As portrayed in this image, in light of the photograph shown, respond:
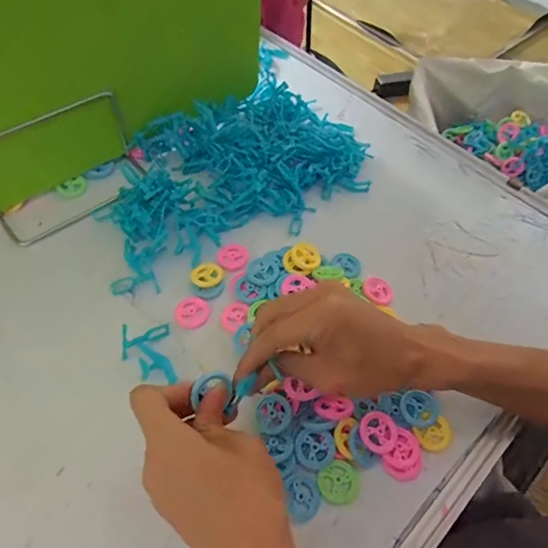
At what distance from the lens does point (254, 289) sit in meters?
0.400

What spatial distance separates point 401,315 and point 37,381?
33.1 cm

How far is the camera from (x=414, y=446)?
0.331 m

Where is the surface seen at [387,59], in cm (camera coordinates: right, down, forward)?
(40.1, -76.1, 154.2)

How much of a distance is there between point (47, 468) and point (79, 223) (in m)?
0.228

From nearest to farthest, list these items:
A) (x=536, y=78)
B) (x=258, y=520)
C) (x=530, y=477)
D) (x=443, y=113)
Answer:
1. (x=258, y=520)
2. (x=530, y=477)
3. (x=536, y=78)
4. (x=443, y=113)

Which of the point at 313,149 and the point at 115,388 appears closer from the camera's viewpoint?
the point at 115,388

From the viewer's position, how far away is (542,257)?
45.5 centimetres

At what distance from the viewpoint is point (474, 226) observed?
47.2cm

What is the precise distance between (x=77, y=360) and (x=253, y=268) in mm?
169

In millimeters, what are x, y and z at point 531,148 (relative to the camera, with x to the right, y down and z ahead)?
(365, -177, 616)

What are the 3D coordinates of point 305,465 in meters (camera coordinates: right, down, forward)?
(0.023, 0.140, 0.318)

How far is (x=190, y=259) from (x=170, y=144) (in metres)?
0.152

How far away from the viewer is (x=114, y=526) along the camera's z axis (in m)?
0.300

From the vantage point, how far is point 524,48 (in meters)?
1.490

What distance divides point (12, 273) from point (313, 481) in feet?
1.058

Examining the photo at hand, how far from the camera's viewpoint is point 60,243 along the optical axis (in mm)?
424

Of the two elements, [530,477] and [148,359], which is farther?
[530,477]

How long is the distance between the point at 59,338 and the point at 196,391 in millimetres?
163

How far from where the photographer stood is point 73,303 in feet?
1.283

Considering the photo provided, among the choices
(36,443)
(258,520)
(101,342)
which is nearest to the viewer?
(258,520)

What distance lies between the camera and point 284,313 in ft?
0.904

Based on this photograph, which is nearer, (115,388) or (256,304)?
(115,388)
